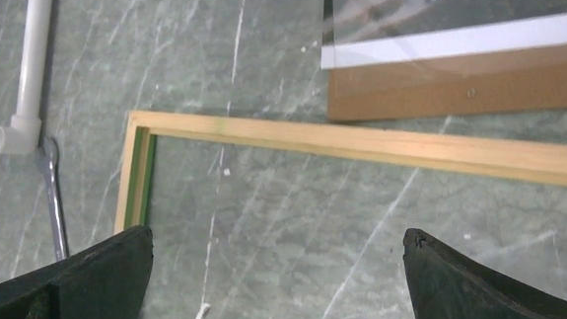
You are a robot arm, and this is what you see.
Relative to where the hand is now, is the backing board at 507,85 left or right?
right
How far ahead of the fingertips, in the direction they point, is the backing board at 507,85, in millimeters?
117
